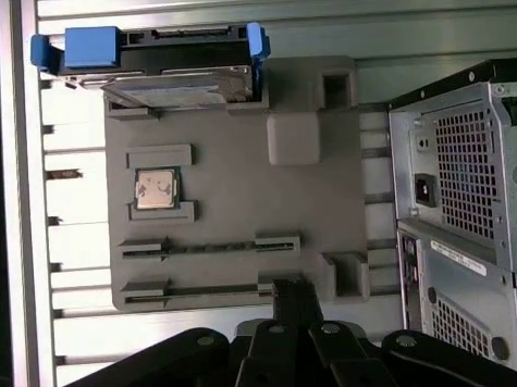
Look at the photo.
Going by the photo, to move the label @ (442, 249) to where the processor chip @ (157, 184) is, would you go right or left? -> left
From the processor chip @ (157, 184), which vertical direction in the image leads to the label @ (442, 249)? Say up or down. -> down
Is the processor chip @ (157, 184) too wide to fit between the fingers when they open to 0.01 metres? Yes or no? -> yes
